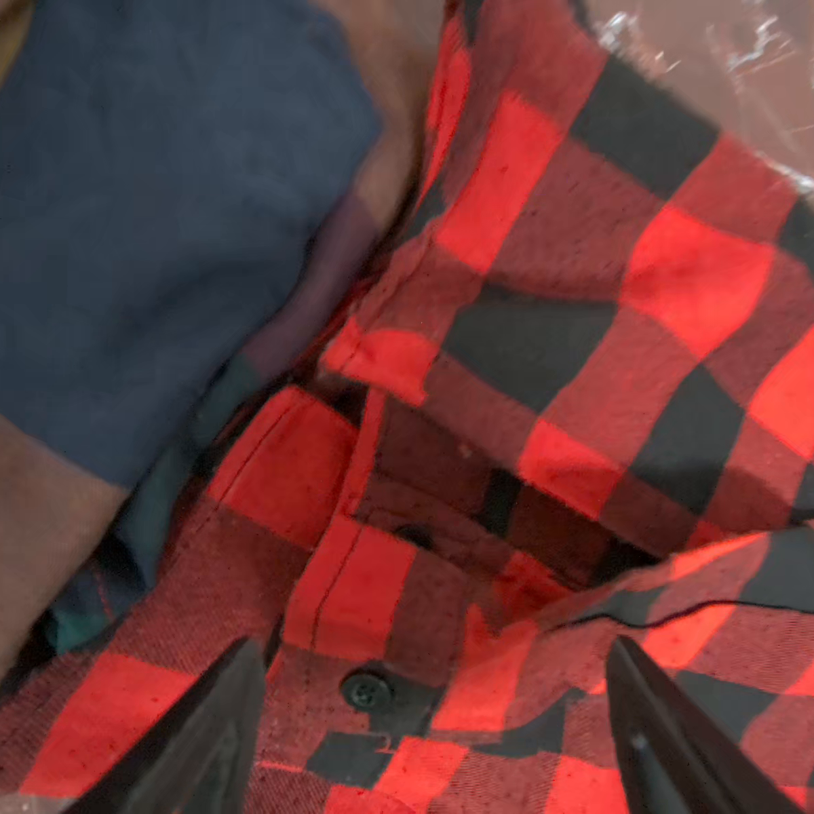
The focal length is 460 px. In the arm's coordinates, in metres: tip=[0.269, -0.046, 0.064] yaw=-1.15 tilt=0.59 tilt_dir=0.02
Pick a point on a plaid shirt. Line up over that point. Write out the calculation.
Plaid shirt: pixel (656, 445)
Going straight down, the gripper lands at: (409, 628)
Error right in the image ≈ 0.082 m
Error up in the image ≈ 0.042 m
Image right, in the arm's axes = (cos(yaw), sin(yaw)) = (cos(-1.15), sin(-1.15)) = (0.408, -0.913)
Image up, in the arm's axes = (-sin(yaw), cos(yaw)) = (0.913, 0.408)
Move = error right * image right + error up * image up = 0.082 * (0.408, -0.913) + 0.042 * (0.913, 0.408) = (0.072, -0.058) m
Target = tip + move = (0.269, -0.046) + (0.072, -0.058) = (0.341, -0.104) m
Distance to move = sqrt(0.072^2 + (-0.058)^2) = 0.092 m
Lined up to begin with (within 0.02 m)? 0.092 >= 0.02, so no
